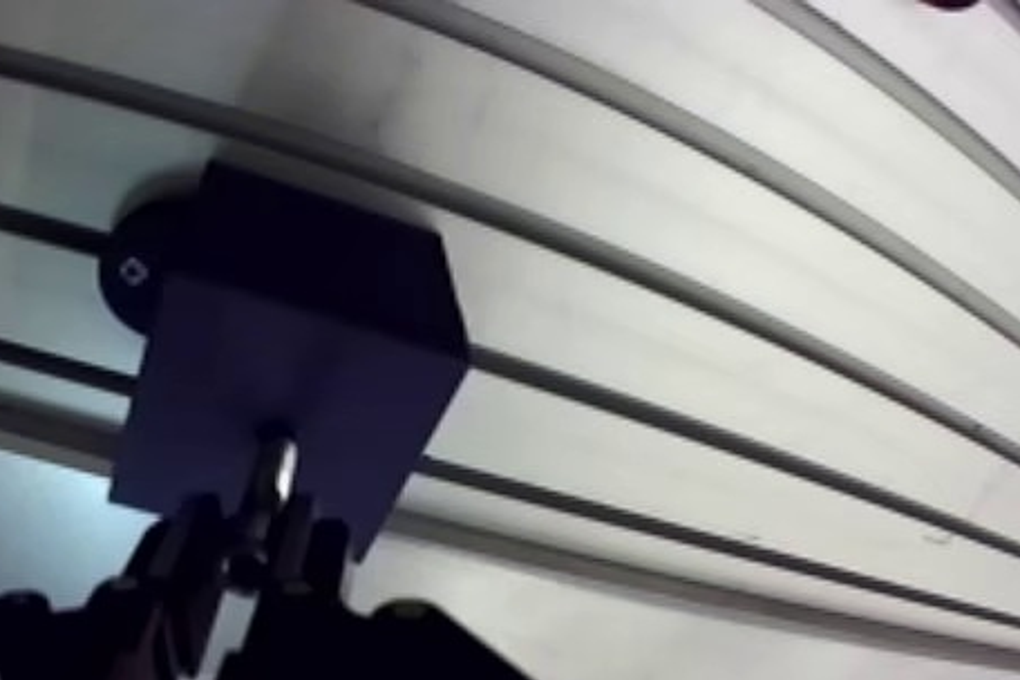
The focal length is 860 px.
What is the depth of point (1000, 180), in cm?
25.4
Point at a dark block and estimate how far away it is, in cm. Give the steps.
Position in the image: (307, 336)
Endpoints: (153, 331), (450, 396)
Size in pixels = √((450 - 153)² + (396 - 331)²) = 304 px
Actual size ≈ 7.3 cm
Distance = focal length · actual size / size in pixels = 860 · 7.3 / 304 = 20.7 cm
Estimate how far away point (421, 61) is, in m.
0.221
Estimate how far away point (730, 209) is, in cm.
25.6
